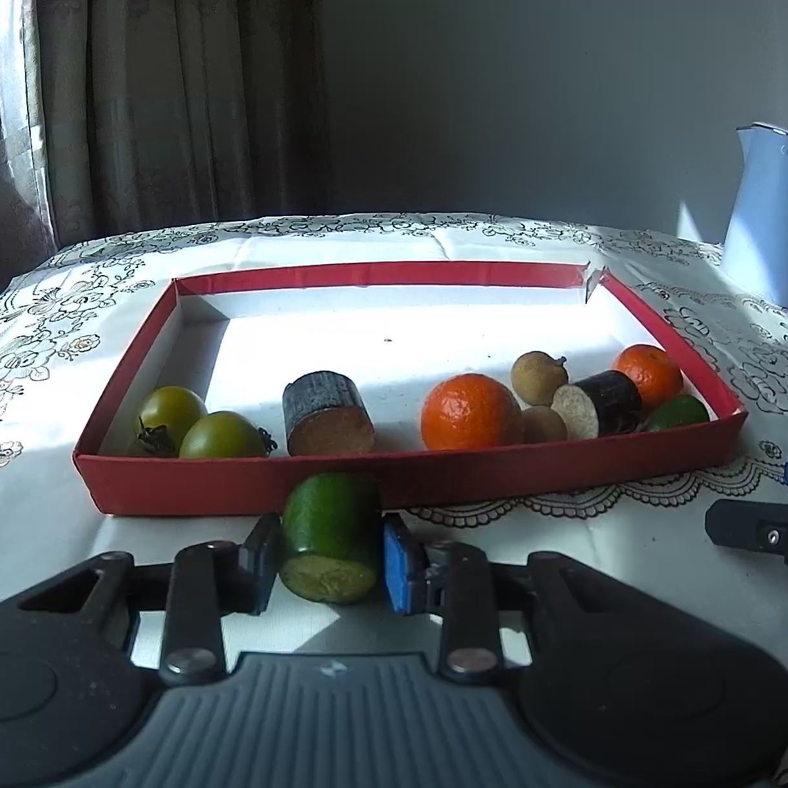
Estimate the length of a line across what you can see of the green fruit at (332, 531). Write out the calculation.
True size ≈ 4.1 cm
Edges: (330, 602), (335, 473)
Size in pixels = √((335 − 330)² + (602 − 473)²) = 129 px
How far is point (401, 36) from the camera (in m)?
0.92
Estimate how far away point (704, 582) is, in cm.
13.9
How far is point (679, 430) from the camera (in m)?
0.16
